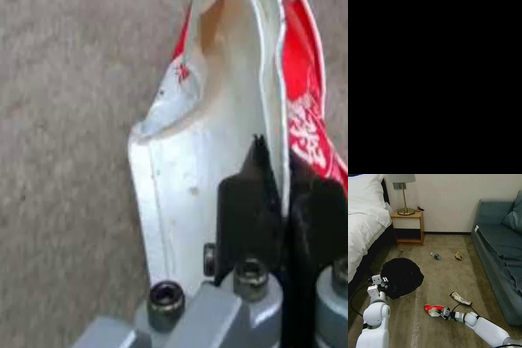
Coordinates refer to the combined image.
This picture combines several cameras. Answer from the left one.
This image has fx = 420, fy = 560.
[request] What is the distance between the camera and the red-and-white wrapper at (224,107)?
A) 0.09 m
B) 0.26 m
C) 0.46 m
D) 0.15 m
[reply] D) 0.15 m
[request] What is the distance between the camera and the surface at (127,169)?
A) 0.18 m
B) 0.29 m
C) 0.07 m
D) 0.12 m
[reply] A) 0.18 m
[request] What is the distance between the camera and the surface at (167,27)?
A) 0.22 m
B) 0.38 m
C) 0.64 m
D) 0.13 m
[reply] A) 0.22 m
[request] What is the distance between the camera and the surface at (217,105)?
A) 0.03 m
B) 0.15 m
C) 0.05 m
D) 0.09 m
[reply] B) 0.15 m
